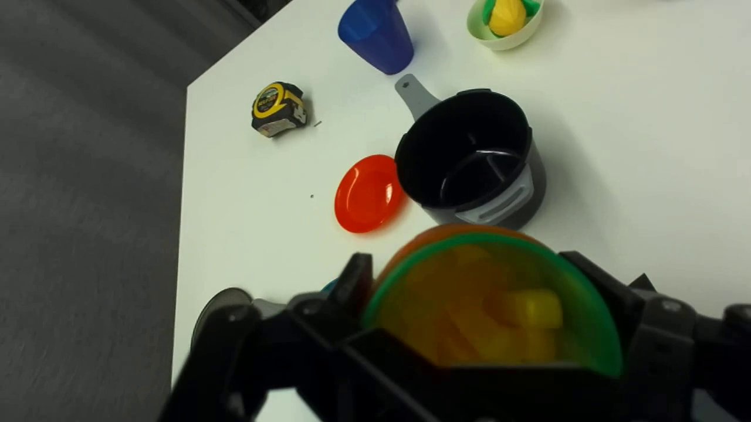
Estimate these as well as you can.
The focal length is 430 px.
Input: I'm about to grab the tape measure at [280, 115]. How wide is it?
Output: About 7.5 cm across.
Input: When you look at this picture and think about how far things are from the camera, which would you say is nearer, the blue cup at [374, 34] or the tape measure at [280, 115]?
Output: The blue cup, by the look of it.
